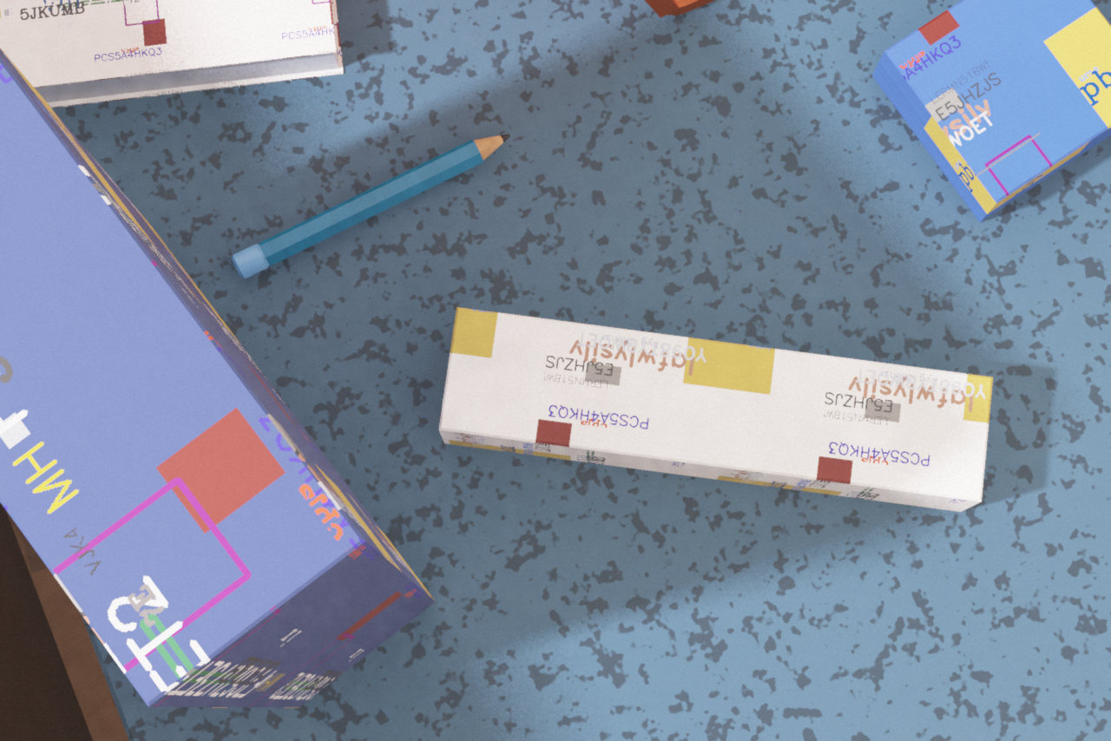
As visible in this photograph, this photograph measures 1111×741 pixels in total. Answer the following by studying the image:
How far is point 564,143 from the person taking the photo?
28.28 inches

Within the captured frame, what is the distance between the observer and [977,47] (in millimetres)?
694

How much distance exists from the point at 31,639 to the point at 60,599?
0.077m

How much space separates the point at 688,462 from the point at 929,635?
0.113m

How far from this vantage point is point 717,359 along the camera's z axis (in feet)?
2.187

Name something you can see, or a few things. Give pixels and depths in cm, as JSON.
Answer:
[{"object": "box", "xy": [716, 409], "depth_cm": 66.3}]

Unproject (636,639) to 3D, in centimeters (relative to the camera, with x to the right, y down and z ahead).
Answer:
(3.0, 9.8, 68.5)

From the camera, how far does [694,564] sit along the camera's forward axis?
0.690m

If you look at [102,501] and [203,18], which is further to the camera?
[203,18]

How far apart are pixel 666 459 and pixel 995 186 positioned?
15.8 cm

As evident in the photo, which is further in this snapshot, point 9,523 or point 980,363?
point 9,523

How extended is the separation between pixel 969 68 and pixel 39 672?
924 mm

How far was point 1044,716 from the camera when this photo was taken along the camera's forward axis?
679 mm

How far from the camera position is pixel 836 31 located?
2.382ft

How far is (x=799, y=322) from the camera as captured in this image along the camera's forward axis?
2.315 feet

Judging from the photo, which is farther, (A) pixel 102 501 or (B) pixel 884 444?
(B) pixel 884 444

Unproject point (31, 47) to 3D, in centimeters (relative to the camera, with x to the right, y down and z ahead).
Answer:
(-19.5, -12.1, 70.0)

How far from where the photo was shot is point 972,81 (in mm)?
692
